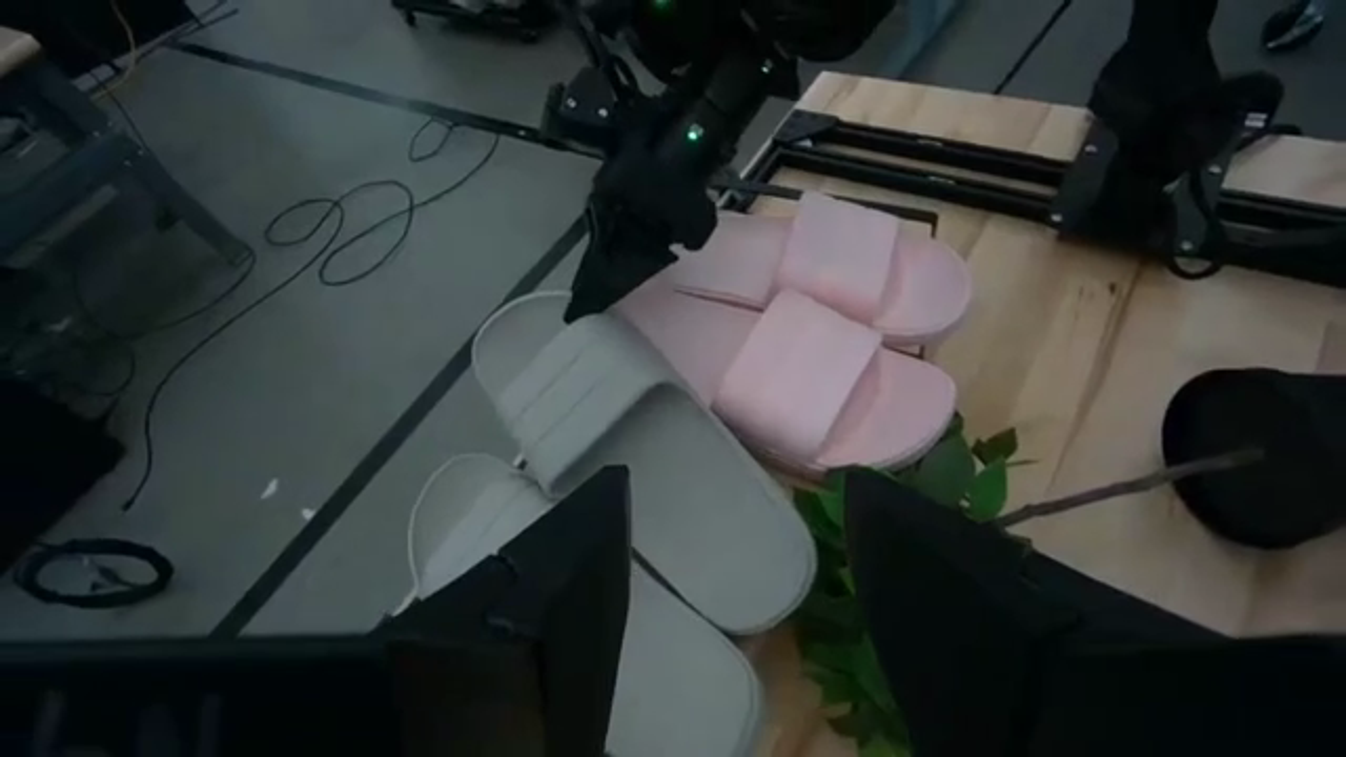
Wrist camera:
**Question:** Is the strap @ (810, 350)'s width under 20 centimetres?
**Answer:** Yes

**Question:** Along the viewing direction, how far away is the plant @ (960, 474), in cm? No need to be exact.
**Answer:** 38 centimetres

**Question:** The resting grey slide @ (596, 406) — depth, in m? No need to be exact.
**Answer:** 0.40 metres

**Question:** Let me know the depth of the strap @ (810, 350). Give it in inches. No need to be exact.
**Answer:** 16 inches

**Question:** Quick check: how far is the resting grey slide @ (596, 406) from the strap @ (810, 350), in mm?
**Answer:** 135 millimetres

